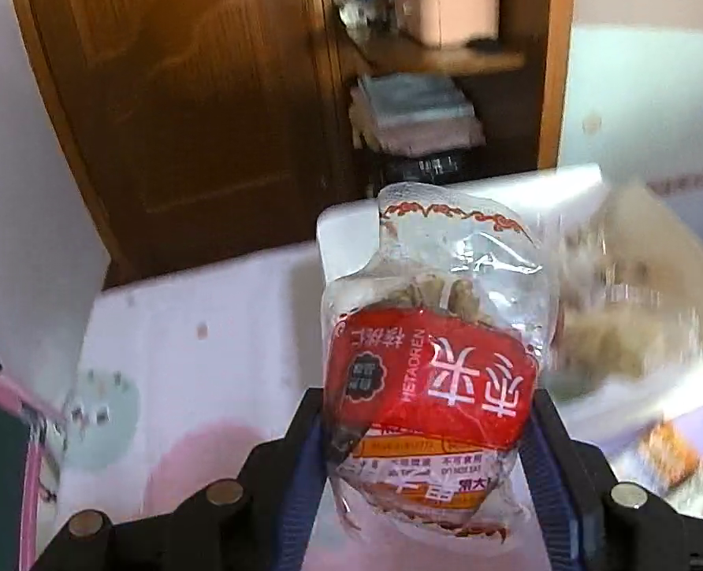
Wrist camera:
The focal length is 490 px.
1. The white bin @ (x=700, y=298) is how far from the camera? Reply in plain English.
The range from the camera to the white bin @ (x=700, y=298) is 34.4 cm.
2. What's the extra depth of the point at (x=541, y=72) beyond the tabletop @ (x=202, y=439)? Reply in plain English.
The additional distance from the camera to the point at (x=541, y=72), beyond the tabletop @ (x=202, y=439), is 43.4 cm.
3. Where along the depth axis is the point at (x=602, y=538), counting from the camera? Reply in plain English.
Relative to the camera, the point at (x=602, y=538) sits at a depth of 6.7 cm.
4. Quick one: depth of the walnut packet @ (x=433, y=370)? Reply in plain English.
The walnut packet @ (x=433, y=370) sits 9.8 cm from the camera.
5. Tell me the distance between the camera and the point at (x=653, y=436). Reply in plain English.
Seen from the camera, the point at (x=653, y=436) lies at a depth of 29.6 cm.
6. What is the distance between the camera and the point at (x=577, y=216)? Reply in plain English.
The point at (x=577, y=216) has a depth from the camera of 47.2 cm.
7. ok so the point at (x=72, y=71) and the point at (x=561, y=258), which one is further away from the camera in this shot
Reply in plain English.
Between the point at (x=72, y=71) and the point at (x=561, y=258), the object deeper in the scene is the point at (x=72, y=71).
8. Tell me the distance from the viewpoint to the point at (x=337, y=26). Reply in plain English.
The range from the camera to the point at (x=337, y=26) is 127.3 cm.
